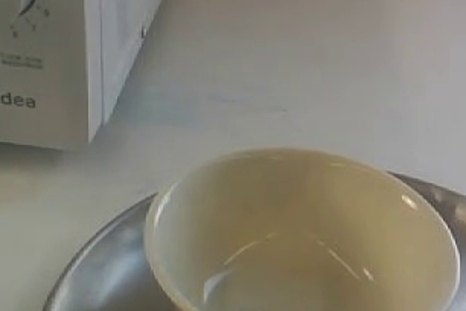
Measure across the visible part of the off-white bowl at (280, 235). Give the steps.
Actual size: about 12.9 cm
Edges: (144, 237), (457, 282)
Apparent size = sqrt((457 - 144)^2 + (282 - 237)^2) = 316 px
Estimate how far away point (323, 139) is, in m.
0.489
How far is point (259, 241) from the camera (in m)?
0.374
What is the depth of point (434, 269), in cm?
32.3
